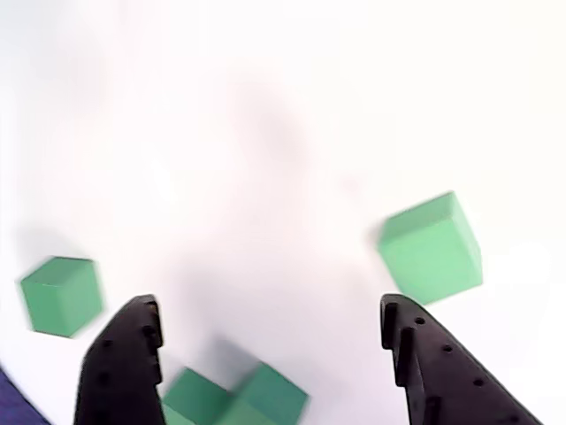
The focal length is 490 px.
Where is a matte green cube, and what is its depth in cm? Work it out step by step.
Pixel: (429, 248)
Edges: (411, 208), (450, 295)
Apparent span = √((450 - 411)² + (295 - 208)²) = 95 px
Physical span ≈ 2.7 cm
Depth = focal length · physical span / apparent span = 490 · 2.7 / 95 = 13.9 cm
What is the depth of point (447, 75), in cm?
12.2
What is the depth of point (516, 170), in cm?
12.4
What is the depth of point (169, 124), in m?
0.151
